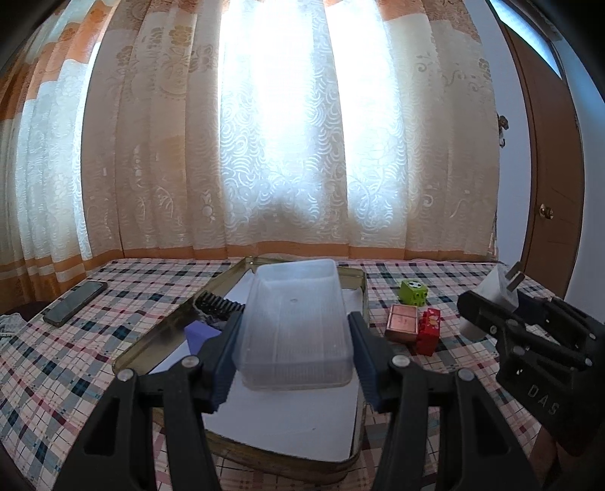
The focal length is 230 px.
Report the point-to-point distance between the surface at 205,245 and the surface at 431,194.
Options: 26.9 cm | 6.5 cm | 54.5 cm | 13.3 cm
54.5 cm
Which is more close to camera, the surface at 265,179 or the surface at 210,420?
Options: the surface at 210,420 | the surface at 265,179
the surface at 210,420
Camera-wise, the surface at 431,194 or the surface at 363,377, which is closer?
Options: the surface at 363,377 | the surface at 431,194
the surface at 363,377
